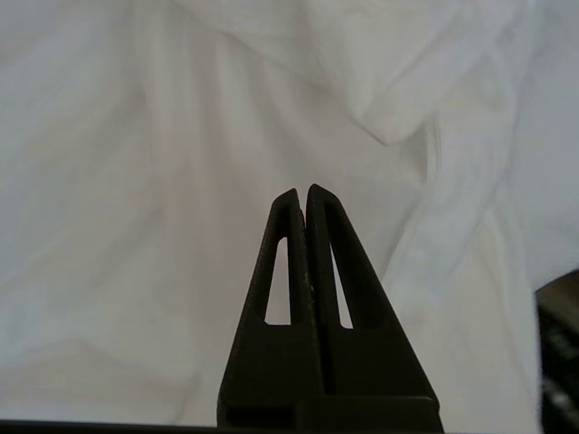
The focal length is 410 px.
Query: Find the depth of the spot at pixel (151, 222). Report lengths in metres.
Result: Maybe 0.265 metres.
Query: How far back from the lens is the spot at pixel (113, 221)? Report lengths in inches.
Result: It's roughly 10.3 inches from the lens.
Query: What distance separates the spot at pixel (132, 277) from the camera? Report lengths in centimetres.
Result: Maybe 26.6 centimetres.
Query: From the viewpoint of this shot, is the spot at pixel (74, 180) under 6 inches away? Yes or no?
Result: no
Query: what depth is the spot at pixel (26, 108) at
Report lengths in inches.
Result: Roughly 10.0 inches from the viewpoint.
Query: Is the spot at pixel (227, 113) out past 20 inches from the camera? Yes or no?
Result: no
